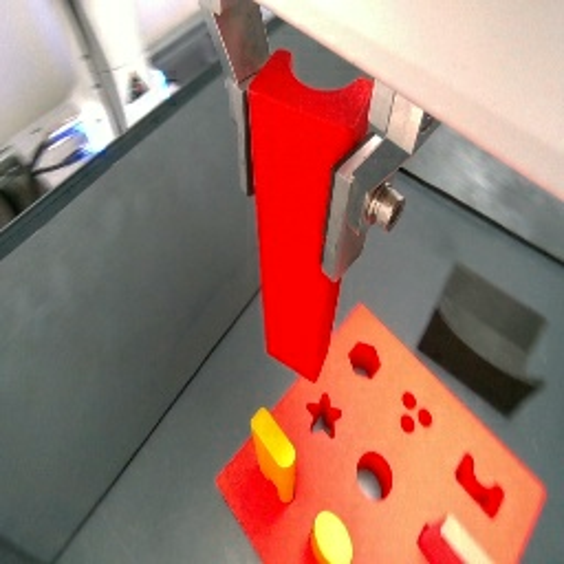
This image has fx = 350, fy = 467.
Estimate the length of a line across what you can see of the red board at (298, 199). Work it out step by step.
Real span ~ 14.5 cm
Edges: (282, 359), (310, 89)
Span in the image = sqrt((310 - 282)**2 + (359 - 89)**2) = 271 px
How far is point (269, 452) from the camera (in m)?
0.26
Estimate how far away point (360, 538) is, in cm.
31.7
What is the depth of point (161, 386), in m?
0.42
